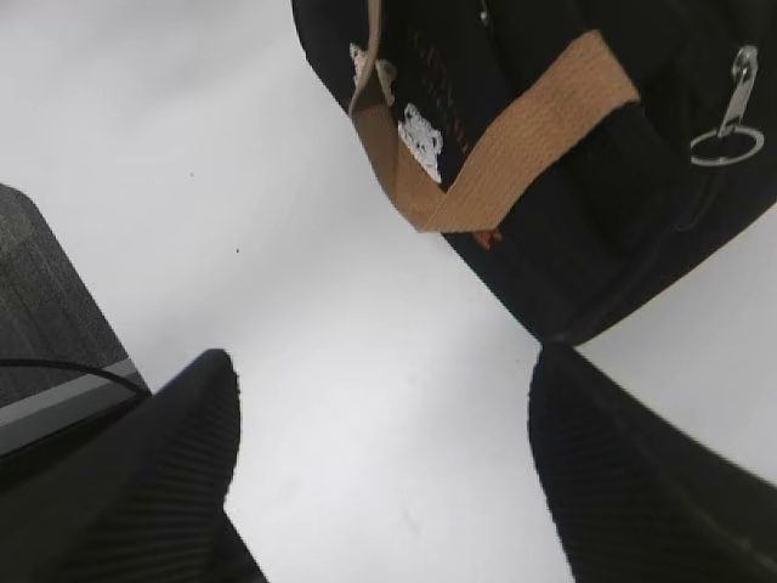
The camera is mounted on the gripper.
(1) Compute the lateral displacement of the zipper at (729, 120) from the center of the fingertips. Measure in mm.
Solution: 116 right
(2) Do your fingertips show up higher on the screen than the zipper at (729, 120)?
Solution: no
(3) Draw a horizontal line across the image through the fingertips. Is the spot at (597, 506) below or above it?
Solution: below
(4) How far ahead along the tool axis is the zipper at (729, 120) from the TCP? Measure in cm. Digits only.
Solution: 9.9
